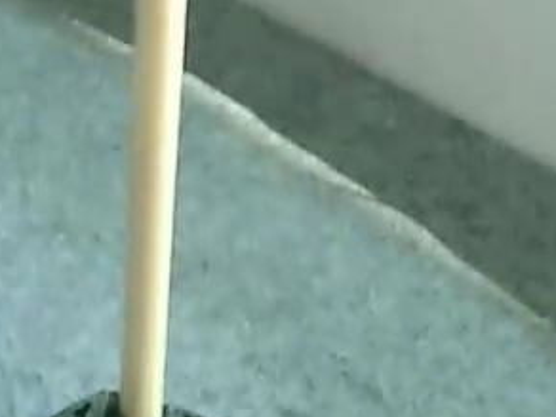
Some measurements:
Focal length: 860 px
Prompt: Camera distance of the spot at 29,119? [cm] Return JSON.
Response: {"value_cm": 42.6}

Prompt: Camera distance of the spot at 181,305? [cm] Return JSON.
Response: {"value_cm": 35.5}

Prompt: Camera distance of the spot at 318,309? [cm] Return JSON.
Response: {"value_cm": 36.7}

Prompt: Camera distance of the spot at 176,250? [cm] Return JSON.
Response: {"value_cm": 37.9}

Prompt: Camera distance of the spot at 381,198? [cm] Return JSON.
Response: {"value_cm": 42.8}

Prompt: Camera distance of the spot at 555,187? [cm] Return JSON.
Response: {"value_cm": 45.5}

